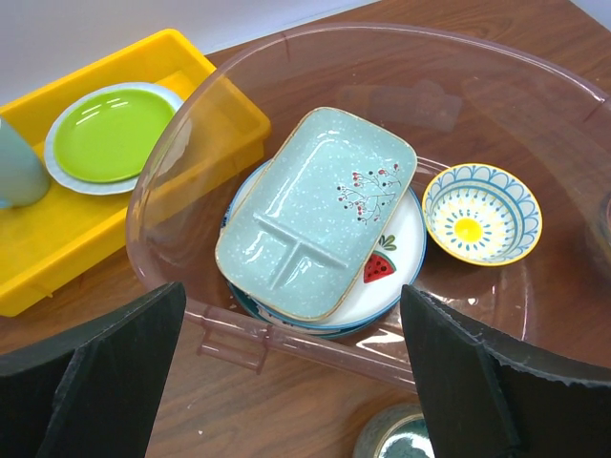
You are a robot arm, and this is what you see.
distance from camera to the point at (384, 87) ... 0.420m
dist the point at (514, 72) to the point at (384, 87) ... 0.130m
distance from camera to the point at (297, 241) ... 0.371m
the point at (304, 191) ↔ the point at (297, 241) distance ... 0.057m
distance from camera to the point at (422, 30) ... 0.365m
